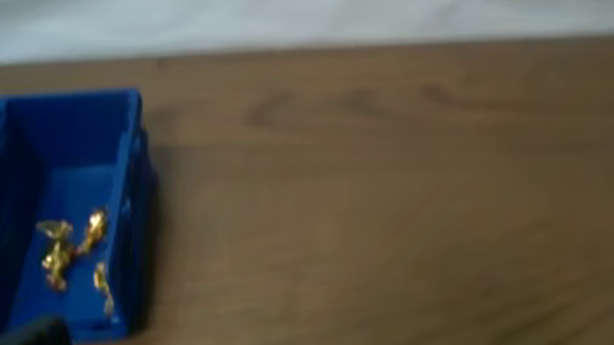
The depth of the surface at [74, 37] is 54.4cm.
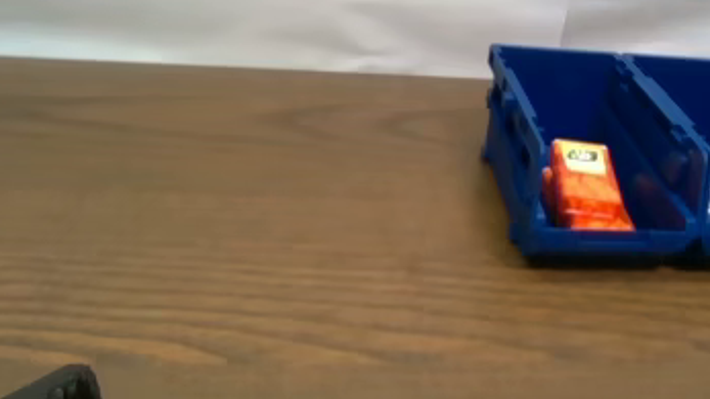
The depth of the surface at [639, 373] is 32.6cm.
